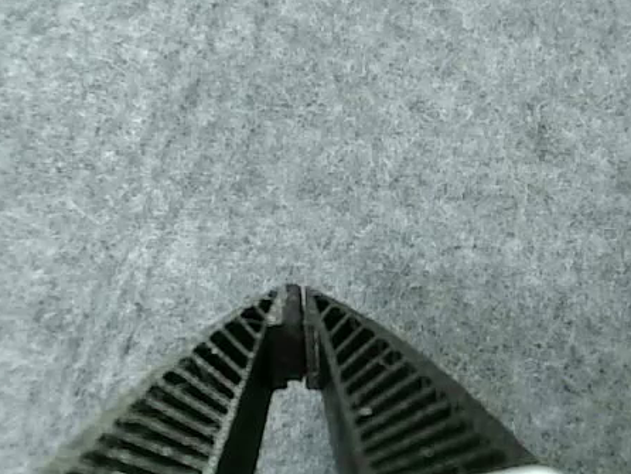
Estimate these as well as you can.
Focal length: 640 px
The point at x=320, y=304 and the point at x=3, y=77: which of them is farther from the lens?
the point at x=3, y=77

Find the distance between the point at x=102, y=403 and the camera. Answer in inches. A rough figure will do. Don't use digits.
six inches

Tell me the distance from the viewpoint to the point at x=31, y=246. Answer in inches. A rough figure will do. Don't use digits.
six inches

Measure the straight-line distance from the point at x=413, y=186 to the point at x=31, y=246. Answer in inches. A rough figure will do. Don't use digits.
four inches

please estimate depth for the point at x=300, y=3
Answer in inches. A rough figure will do. Don't use digits.
seven inches

